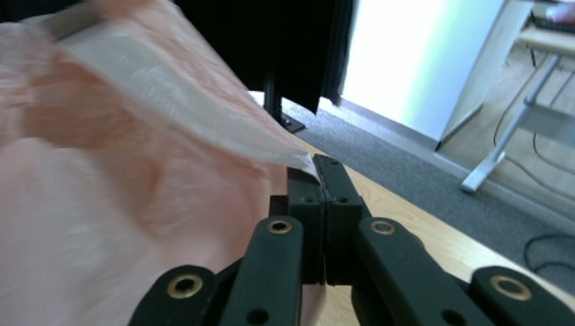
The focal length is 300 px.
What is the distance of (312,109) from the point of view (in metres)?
1.65

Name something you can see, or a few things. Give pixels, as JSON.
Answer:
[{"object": "bag", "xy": [102, 169]}]

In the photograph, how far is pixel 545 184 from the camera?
157.5cm

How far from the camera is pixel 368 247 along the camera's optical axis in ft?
0.21

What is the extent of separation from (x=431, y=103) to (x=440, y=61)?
0.23 m

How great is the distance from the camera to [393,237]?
6.6cm

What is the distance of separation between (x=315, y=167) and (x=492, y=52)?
1.92m

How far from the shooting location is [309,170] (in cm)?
10.0

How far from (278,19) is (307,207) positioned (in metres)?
1.59

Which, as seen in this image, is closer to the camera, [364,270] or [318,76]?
[364,270]

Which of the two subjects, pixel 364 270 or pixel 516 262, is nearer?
pixel 364 270

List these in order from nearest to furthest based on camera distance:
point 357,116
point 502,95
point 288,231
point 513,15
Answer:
point 288,231 < point 513,15 < point 357,116 < point 502,95

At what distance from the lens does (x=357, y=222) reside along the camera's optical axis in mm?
79

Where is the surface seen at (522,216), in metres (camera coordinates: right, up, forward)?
(1.113, -0.255, 1.379)

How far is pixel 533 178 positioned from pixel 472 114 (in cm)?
62.7

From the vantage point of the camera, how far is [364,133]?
1.85 m

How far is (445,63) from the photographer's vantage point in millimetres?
1506

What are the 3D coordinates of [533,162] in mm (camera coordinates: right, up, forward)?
(1459, 1, 1730)
